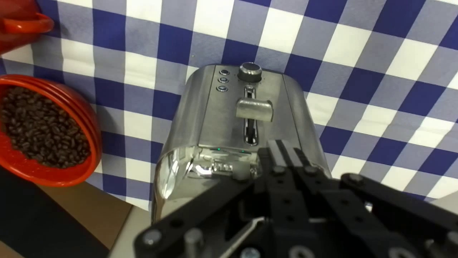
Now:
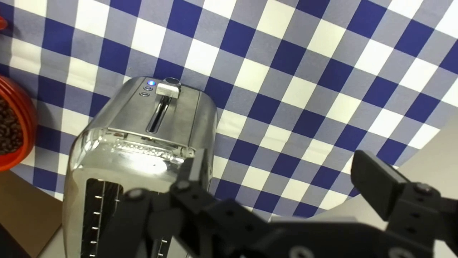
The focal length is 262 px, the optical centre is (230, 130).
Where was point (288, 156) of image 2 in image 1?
[390, 141]
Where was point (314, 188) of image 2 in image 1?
[422, 175]
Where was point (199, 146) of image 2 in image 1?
[314, 154]
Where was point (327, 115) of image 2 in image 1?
[449, 85]
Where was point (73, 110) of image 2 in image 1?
[134, 111]
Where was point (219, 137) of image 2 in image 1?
hidden
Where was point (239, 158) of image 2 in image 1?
[326, 148]
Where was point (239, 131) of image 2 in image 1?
[329, 116]
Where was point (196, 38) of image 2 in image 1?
[274, 6]
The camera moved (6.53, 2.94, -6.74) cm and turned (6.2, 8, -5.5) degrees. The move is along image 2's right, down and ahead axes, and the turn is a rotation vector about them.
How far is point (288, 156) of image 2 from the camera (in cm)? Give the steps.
Same point in image 1: (390, 141)
Lens distortion: small
Without the rotation = (390, 141) rotated by (-6.2, -8, 5.5) degrees = (342, 181)
Parallax in x = 342 - 288 = 54 px
Pixels from centre = 342 - 230 = 112 px
Depth = (focal length * move right - pixels from centre * move ahead) / parallax = (262 * 6.53 - 112 * (-6.74)) / 54 = (1710.86 - (-754.88)) / 54 = 2465.74 / 54 = 45.7 cm
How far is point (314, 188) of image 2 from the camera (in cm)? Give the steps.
Same point in image 1: (422, 175)
Lens distortion: small
Without the rotation = (422, 175) rotated by (-6.2, -8, 5.5) degrees = (369, 215)
Parallax in x = 369 - 314 = 55 px
Pixels from centre = 369 - 230 = 139 px
Depth = (focal length * move right - pixels from centre * move ahead) / parallax = (262 * 6.53 - 139 * (-6.74)) / 55 = (1710.86 - (-936.86)) / 55 = 2647.72 / 55 = 48.1 cm
